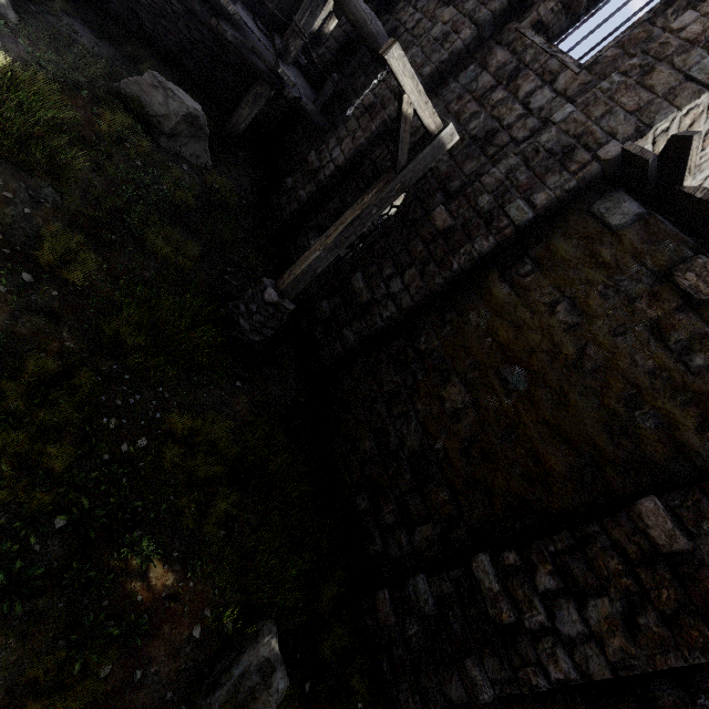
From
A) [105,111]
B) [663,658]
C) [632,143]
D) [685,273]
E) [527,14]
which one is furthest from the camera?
[527,14]

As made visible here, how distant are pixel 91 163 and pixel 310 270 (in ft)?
12.6

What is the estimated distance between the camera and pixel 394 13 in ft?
32.5

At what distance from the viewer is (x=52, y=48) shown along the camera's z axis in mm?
5949

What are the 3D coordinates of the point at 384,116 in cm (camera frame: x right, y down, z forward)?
(71, -553, 825)

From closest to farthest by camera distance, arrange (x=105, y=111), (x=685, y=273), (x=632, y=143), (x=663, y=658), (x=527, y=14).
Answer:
(x=663, y=658), (x=685, y=273), (x=632, y=143), (x=105, y=111), (x=527, y=14)

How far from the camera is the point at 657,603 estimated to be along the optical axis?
11.6 feet

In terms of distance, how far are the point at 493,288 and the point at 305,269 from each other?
312 centimetres

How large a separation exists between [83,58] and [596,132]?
879 cm

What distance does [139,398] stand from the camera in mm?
4578

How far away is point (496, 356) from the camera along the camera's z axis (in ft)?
18.0

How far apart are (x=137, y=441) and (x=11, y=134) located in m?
4.18

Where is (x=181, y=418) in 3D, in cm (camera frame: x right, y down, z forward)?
(-225, 83, 460)

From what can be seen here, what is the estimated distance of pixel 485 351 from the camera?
5621 mm

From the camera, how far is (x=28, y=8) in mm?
6176

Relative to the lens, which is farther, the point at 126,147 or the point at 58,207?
the point at 126,147

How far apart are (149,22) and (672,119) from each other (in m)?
11.9

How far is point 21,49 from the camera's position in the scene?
5.46 m

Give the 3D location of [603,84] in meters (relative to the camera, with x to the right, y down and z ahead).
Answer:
(3.78, -4.10, 5.38)

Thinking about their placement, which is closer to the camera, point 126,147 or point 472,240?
point 472,240

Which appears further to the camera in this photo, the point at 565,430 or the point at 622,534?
the point at 565,430

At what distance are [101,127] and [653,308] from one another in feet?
29.1

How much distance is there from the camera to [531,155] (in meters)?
5.76
